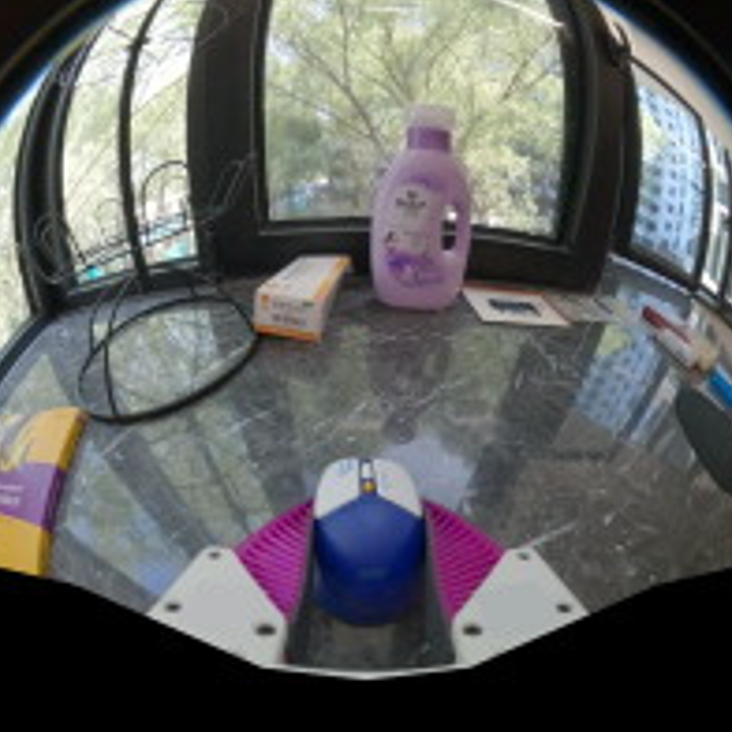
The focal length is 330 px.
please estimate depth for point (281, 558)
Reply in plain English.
Depth: 4 inches.
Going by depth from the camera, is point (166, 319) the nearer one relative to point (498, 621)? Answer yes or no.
No.
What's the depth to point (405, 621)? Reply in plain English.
It's 5 inches away.
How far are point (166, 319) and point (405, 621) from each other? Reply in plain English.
My estimate is 18 inches.
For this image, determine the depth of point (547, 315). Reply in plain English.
17 inches or so.
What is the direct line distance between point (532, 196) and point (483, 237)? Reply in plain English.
That's roughly 6 inches.
